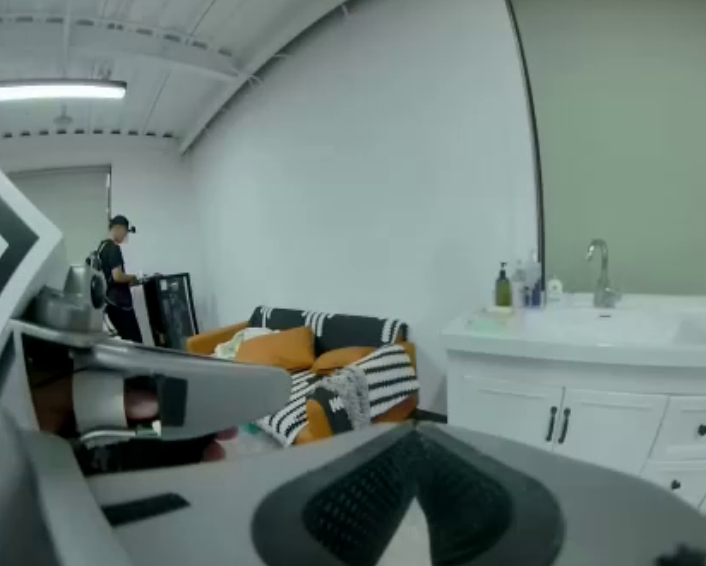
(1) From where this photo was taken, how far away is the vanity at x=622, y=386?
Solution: 376 mm
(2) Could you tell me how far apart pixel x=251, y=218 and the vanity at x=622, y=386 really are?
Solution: 2614 mm
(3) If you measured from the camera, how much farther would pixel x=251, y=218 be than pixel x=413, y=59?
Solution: 1175 mm
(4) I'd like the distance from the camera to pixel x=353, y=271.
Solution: 1545 mm
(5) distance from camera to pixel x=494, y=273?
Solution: 1000 mm
